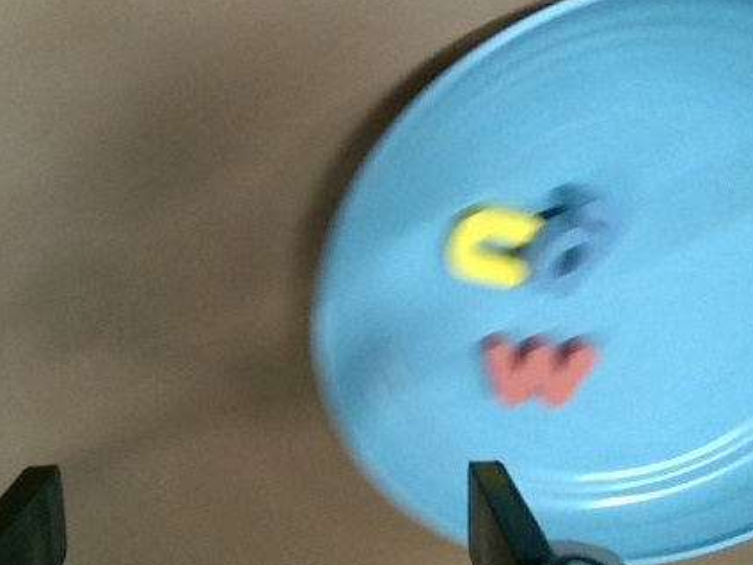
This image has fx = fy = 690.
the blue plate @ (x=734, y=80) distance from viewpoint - 19cm
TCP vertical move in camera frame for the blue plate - up
